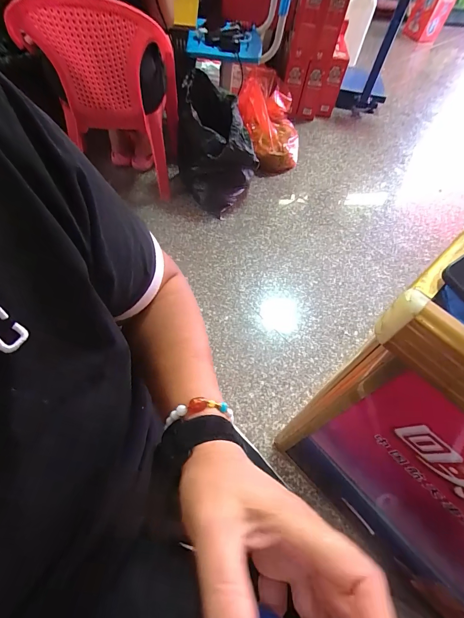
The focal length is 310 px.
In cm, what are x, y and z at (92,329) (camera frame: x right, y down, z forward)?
(-9.3, 1.4, 20.9)

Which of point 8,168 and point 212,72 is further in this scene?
point 212,72

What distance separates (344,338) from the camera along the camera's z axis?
3.456 feet

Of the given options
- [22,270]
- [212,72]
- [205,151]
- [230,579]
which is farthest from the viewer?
[212,72]

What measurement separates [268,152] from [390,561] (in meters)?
1.42

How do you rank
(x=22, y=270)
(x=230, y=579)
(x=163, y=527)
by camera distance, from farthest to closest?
1. (x=163, y=527)
2. (x=22, y=270)
3. (x=230, y=579)

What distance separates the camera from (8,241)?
16.5 cm

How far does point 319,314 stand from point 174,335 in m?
0.88

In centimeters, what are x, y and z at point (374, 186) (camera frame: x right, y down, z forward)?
(66.8, -57.7, 147.4)

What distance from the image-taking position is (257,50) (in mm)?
1165

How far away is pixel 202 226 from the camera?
1.23 meters

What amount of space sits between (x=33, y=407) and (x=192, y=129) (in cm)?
118.1

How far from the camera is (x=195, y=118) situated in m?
1.09

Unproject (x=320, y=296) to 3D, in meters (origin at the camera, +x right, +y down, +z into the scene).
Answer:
(0.319, -0.046, 1.132)

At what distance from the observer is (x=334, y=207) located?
135.1 centimetres

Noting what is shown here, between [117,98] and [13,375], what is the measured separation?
1.08 meters

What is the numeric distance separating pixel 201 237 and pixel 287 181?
1.749ft

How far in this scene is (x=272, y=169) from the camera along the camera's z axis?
146.0 centimetres

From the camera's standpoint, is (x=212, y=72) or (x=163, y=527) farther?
(x=212, y=72)

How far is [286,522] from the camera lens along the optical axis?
178 mm

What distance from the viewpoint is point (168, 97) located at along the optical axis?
1094mm

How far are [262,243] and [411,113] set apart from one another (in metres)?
1.29
